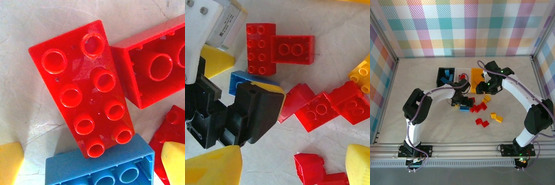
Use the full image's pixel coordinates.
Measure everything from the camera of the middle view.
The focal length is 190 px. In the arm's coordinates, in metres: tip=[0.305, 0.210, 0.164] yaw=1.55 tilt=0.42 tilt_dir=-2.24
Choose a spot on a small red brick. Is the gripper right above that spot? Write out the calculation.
Small red brick: pixel (309, 167)
Where the gripper would land: (332, 90)
Gap right in the picture ≈ -0.026 m
Gap up in the picture ≈ -0.106 m
Picture right, in the arm's axes = (cos(yaw), sin(yaw)) = (cos(1.55), sin(1.55)) = (0.021, 1.000)
Picture up, in the arm's axes = (-sin(yaw), cos(yaw)) = (-1.000, 0.021)
Move = gap right · picture right + gap up · picture up = -0.026 · (0.021, 1.000) + (-0.106) · (-1.000, 0.021) = (0.105, -0.028) m
Goal = tip + move = (0.305, 0.210) + (0.105, -0.028) = (0.410, 0.182) m
Distance to move = √(0.105² + (-0.028)²) = 0.109 m
Lined up (within 0.02 m)? 0.109 ≥ 0.02, so no
